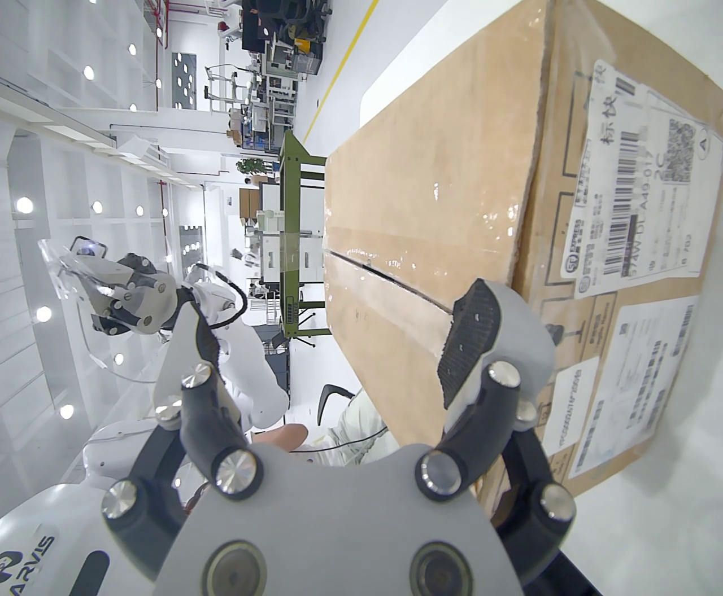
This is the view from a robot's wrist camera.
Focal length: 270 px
Estimate how far the surface at <79, 100> lies from the box at <429, 186> in the physical scene. In feet, please. Format: JSON
Answer: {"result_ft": 20.9}
Tell me whether the box at <429, 186> is closer to the camera than the surface at <129, 407>. Format: JSON
Answer: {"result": true}
What depth does the camera see the surface at <245, 97> at in feet? Format: JSON
Answer: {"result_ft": 16.2}
Compared with the surface at <295, 53>, is the surface at <558, 200> closer to the camera? Format: JSON
Answer: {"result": true}
